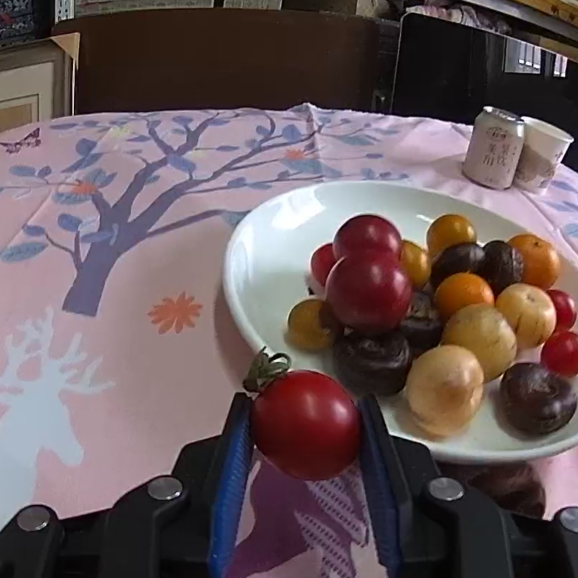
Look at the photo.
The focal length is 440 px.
In the camera image, is it false that the paper cup isn't on the red tomato seen at (307, 424)'s right?
yes
If I poke the right side of the paper cup, as seen in the image, does it move closer to the red tomato seen at (307, 424)?
yes
If you crop this photo a little at a time from the top edge, which of the red tomato seen at (307, 424) or the paper cup gets cut off first?
the paper cup
